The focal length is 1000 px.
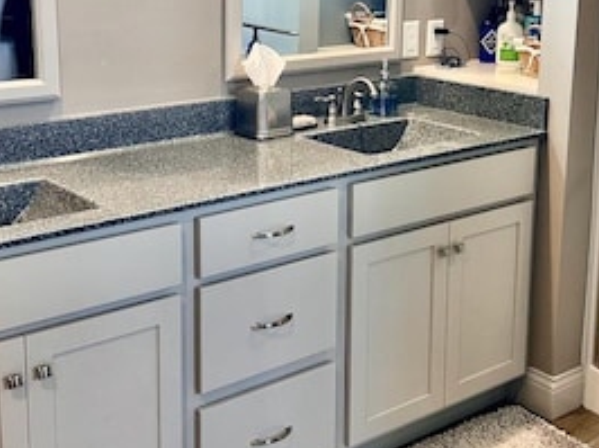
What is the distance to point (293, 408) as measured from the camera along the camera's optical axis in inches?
101

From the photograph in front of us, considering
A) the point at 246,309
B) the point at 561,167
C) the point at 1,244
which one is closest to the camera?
the point at 1,244

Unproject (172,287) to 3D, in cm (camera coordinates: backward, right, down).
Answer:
(-226, -28, 14)

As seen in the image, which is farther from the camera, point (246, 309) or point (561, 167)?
point (561, 167)

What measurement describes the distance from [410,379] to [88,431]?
3.24 ft

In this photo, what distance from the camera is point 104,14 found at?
2600 mm

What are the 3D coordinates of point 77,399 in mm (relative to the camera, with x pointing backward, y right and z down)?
(-2167, -470, 368)

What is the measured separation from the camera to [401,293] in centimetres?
273

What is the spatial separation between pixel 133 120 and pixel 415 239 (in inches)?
32.7

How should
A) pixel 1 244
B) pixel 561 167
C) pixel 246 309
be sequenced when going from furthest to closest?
1. pixel 561 167
2. pixel 246 309
3. pixel 1 244

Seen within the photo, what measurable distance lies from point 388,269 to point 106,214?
852 mm

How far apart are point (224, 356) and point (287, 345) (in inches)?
7.6

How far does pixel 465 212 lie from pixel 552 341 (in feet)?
1.85

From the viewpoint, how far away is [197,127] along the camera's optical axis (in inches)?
112

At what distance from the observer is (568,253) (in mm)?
3026

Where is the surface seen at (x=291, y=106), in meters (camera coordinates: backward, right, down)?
(-2.98, -0.02, -0.35)

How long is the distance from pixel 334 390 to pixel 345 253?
1.20 feet

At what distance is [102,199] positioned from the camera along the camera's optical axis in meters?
2.27

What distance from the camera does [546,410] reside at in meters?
3.13

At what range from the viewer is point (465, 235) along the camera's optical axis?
2.83m

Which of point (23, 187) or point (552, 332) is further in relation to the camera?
point (552, 332)

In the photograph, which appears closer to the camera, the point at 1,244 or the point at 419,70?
the point at 1,244

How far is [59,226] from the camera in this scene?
2.06 m
